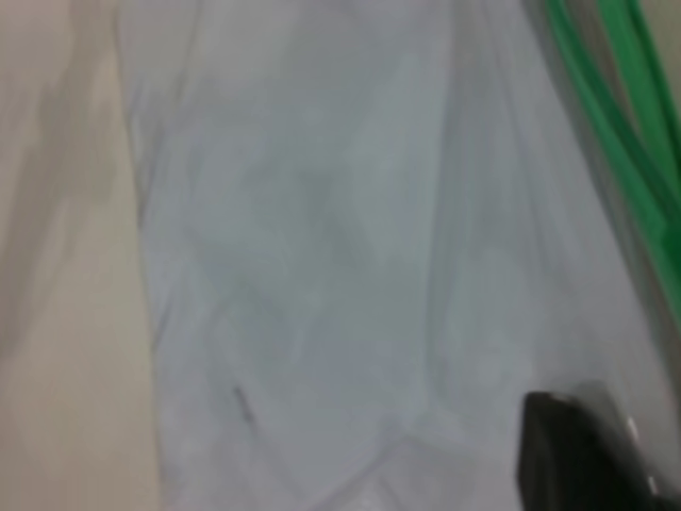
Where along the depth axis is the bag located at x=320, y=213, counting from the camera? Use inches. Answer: 8.4 inches
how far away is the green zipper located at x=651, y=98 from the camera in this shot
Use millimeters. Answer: 139 millimeters
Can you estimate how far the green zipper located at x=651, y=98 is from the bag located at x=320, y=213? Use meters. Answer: 0.106 meters
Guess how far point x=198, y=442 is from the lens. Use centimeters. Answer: 25.7 centimeters
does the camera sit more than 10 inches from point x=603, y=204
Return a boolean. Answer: false
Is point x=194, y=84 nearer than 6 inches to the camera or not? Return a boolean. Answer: false
